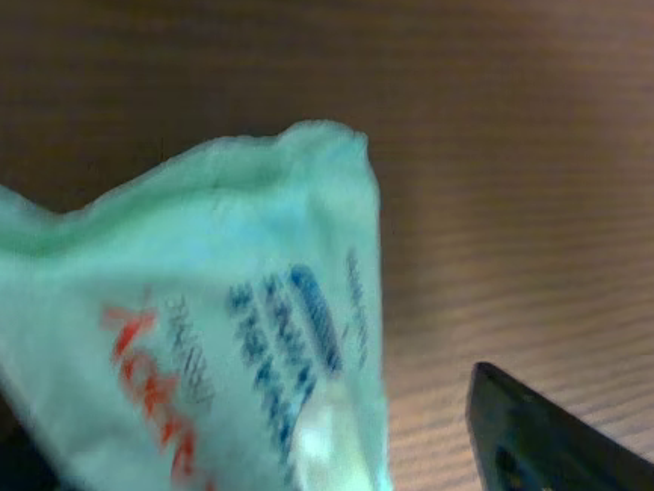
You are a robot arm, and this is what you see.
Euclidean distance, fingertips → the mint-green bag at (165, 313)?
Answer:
4.3 cm
